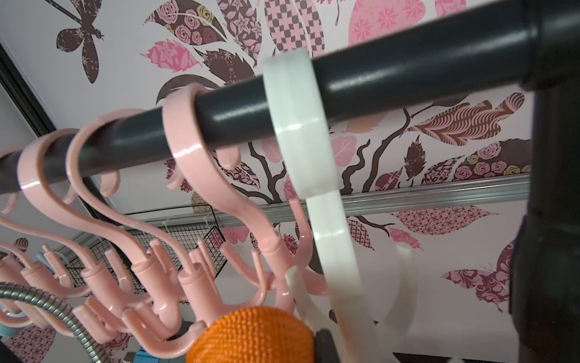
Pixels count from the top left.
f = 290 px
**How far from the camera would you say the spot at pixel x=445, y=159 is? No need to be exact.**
48 centimeters.

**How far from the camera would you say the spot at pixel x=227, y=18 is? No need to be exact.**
49 centimeters.

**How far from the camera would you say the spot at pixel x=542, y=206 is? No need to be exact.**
7 centimeters.

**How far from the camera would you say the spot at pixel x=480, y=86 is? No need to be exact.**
7 centimeters.

